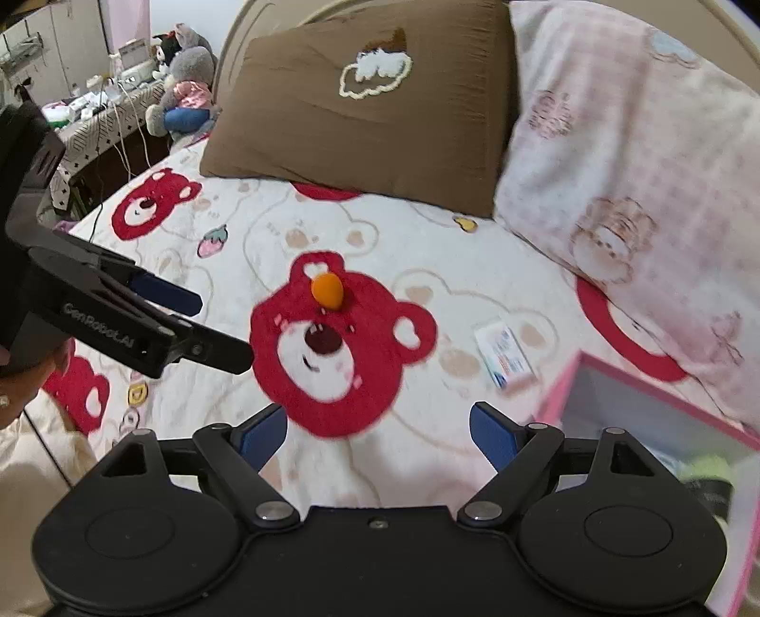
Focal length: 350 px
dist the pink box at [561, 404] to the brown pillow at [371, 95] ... 0.497 meters.
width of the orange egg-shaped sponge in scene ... 0.042 meters.
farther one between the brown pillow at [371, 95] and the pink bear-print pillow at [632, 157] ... The brown pillow.
